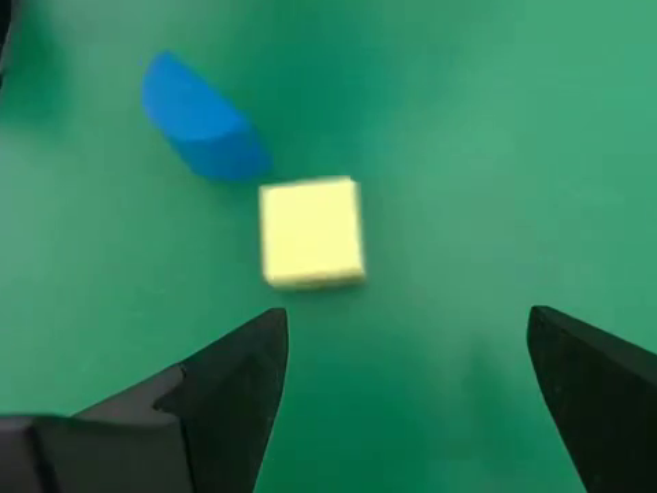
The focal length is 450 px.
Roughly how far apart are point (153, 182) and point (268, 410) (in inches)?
4.40

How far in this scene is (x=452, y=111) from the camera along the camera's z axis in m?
0.16

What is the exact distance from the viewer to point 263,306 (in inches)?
6.06

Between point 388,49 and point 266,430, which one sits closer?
point 266,430

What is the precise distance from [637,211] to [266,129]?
0.14 m

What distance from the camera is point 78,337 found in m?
0.16

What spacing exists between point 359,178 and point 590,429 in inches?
4.29

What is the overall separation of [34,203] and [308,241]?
11.0cm

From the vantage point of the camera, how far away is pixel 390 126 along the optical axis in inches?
6.50

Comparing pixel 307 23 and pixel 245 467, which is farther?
pixel 307 23

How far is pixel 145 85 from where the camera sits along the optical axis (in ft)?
0.48

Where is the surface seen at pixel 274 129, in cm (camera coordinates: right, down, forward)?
(-2.0, -4.5, 17.1)

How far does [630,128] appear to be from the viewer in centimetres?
15.2

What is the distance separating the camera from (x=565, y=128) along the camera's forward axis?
15.5 cm

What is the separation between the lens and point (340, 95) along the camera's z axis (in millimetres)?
171

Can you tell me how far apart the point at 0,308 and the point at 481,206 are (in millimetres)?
175

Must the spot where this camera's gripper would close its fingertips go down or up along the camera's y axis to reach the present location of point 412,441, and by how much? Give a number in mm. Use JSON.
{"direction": "down", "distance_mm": 43}

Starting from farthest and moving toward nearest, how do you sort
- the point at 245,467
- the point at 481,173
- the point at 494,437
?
the point at 481,173 → the point at 494,437 → the point at 245,467

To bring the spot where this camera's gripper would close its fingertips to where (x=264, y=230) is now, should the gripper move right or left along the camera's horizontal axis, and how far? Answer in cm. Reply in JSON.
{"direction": "left", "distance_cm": 4.0}

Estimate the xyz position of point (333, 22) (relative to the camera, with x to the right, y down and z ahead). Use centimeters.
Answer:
(0.2, -9.1, 17.9)

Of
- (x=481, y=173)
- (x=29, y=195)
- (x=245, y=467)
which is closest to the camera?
(x=245, y=467)

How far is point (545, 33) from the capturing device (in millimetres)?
166

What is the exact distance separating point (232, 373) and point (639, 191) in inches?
5.92

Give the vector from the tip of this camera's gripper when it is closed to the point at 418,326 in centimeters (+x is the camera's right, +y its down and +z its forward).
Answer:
(1.1, 0.8, 3.8)

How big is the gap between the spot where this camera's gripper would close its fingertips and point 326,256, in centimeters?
4.2

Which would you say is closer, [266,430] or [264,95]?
[266,430]

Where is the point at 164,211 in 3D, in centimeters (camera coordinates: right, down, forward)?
(-6.0, -1.3, 16.8)
